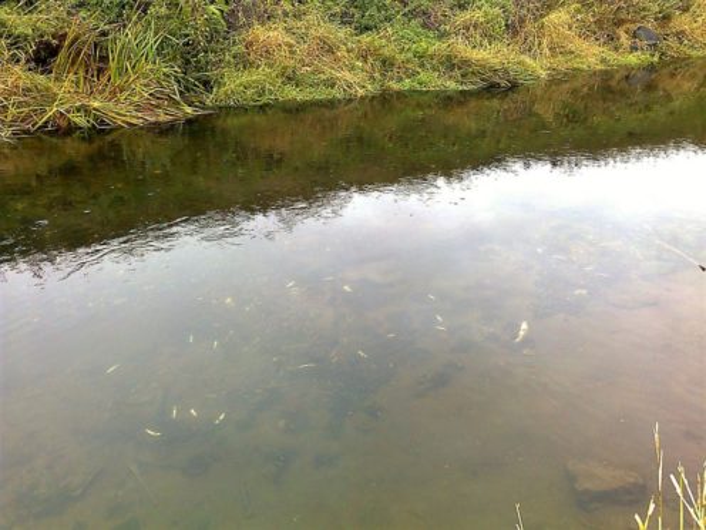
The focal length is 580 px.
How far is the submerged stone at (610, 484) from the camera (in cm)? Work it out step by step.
Opposite edges: (570, 484), (645, 484)
True size ~ 29.4 cm
Size in pixels = 645 - 570 = 75 px
Distance from the camera = focal length * true size / size in pixels = 580 * 29.4 / 75 = 227.4 cm
